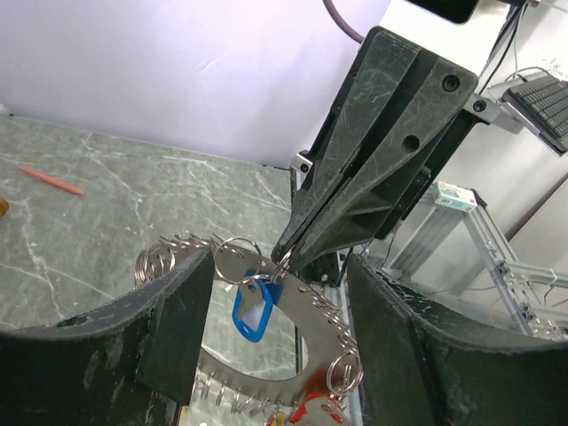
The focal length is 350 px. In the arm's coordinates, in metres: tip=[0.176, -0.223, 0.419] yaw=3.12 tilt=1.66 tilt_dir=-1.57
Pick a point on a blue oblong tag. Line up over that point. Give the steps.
Blue oblong tag: at (251, 311)
Spot straight below the gripper: (286, 259)
Gap right in the picture ≈ -0.008 m
Gap up in the picture ≈ -0.004 m
Picture right, in the arm's axes = (cos(yaw), sin(yaw)) = (cos(3.12), sin(3.12)) = (-1.000, 0.022)
Picture up, in the arm's axes = (-sin(yaw), cos(yaw)) = (-0.022, -1.000)
Move = gap right × picture right + gap up × picture up = -0.008 × (-1.000, 0.022) + (-0.004) × (-0.022, -1.000) = (0.008, 0.004) m
Target = tip + move = (0.176, -0.223) + (0.008, 0.004) = (0.184, -0.219) m
Length of the move = √(0.008² + 0.004²) = 0.009 m
Already lined up (within 0.02 m)? 0.009 < 0.02, so yes
